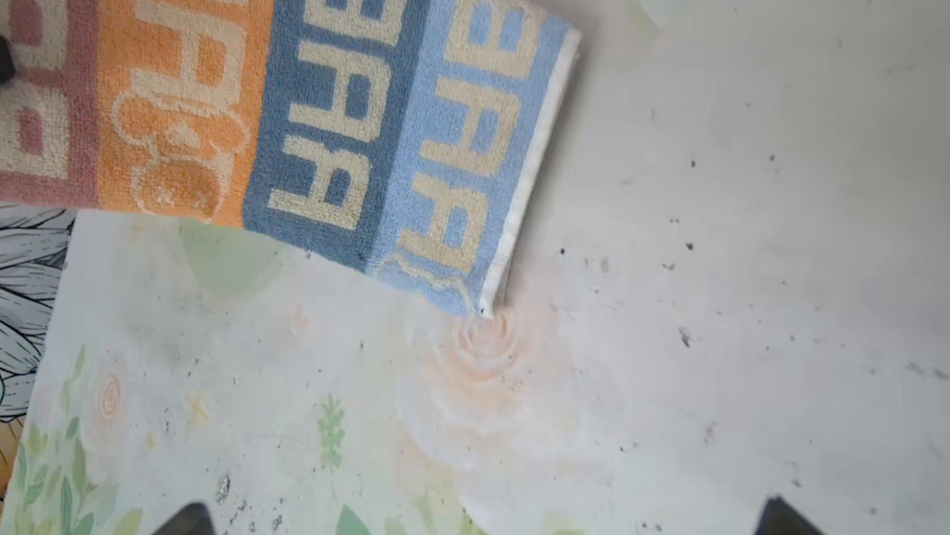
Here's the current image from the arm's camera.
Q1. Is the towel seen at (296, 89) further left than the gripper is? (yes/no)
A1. yes

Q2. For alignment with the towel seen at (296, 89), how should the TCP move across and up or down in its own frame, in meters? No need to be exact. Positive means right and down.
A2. (-0.08, -0.03)

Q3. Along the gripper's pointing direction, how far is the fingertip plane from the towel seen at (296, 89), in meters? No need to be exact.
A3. 0.18

